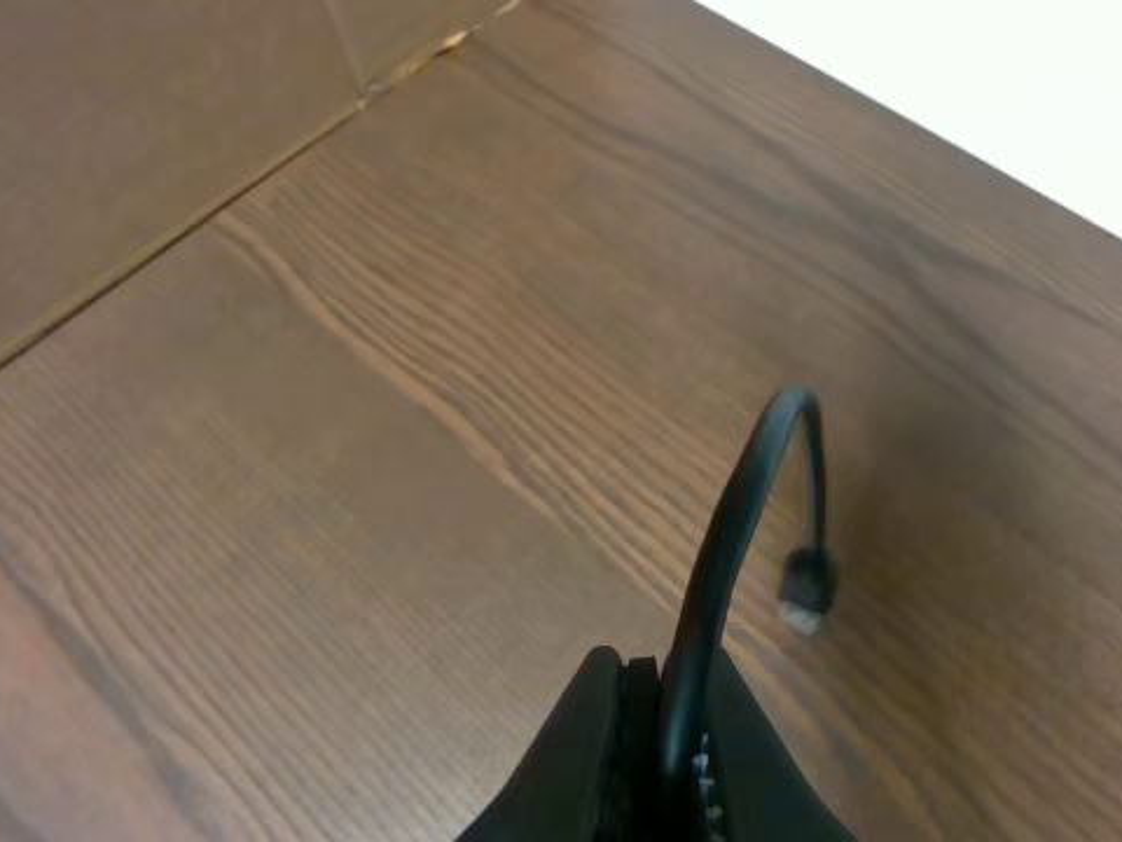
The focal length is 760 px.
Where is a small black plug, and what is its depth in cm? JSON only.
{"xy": [809, 576], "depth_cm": 37.0}
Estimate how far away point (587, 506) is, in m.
0.385
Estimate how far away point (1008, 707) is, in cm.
34.5
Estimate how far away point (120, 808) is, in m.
0.323
